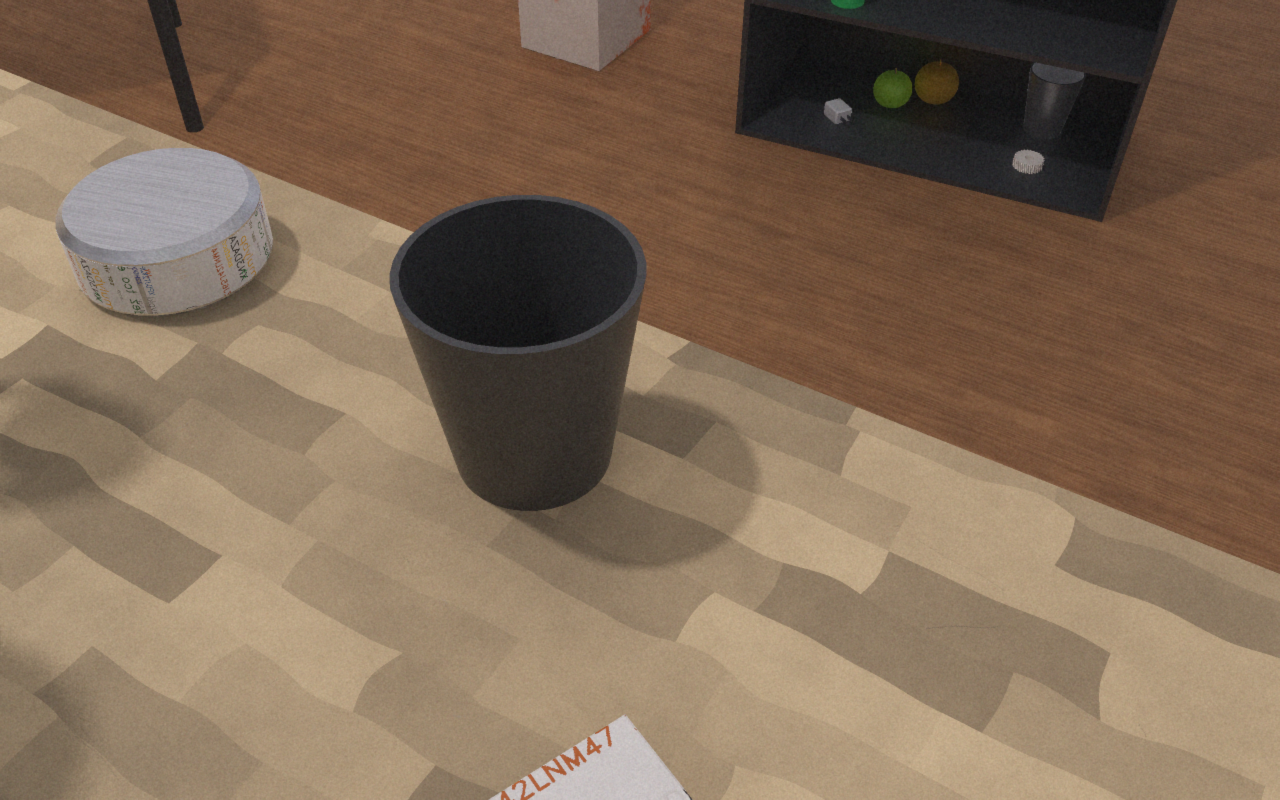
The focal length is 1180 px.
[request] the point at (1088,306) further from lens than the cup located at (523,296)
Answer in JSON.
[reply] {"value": true}
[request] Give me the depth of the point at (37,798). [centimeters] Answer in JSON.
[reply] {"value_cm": 35.0}
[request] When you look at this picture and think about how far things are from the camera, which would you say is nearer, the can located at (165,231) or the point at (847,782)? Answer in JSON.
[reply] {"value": "point at (847,782)"}
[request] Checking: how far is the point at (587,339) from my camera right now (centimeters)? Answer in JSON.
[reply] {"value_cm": 36.5}
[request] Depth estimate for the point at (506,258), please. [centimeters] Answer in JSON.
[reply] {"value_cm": 43.0}
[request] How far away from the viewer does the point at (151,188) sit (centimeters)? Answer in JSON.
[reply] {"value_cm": 51.4}
